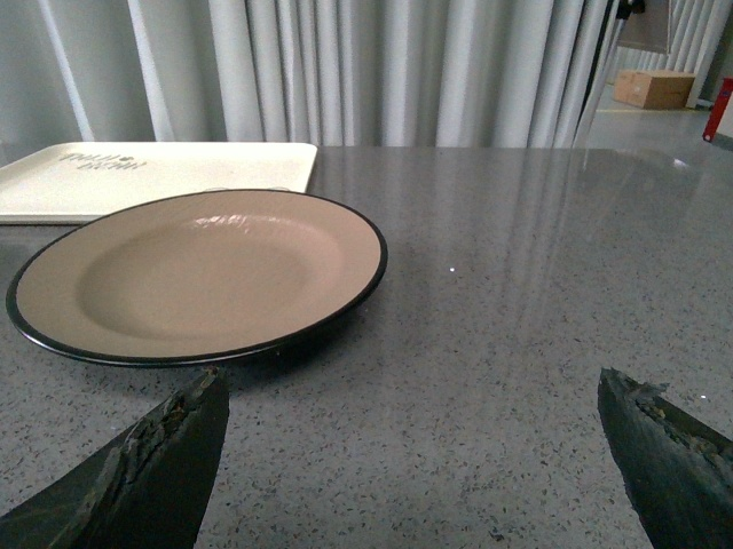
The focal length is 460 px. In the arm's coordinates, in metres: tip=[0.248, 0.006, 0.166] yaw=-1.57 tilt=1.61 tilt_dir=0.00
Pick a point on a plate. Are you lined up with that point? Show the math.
Plate: pixel (218, 275)
Going straight down, the gripper lands: below the picture
Error right in the picture ≈ -0.116 m
Error up in the picture ≈ 0.211 m
Picture right, in the arm's axes = (cos(yaw), sin(yaw)) = (cos(-1.57), sin(-1.57)) = (0.001, -1.000)
Picture up, in the arm's axes = (-sin(yaw), cos(yaw)) = (1.000, 0.001)
Move = error right * picture right + error up * picture up = -0.116 * (0.001, -1.000) + 0.211 * (1.000, 0.001) = (0.211, 0.116) m
Target = tip + move = (0.248, 0.006) + (0.211, 0.116) = (0.459, 0.122) m
Length of the move = sqrt(0.211^2 + 0.116^2) = 0.241 m
Lined up (within 0.02 m)? 0.241 >= 0.02, so no
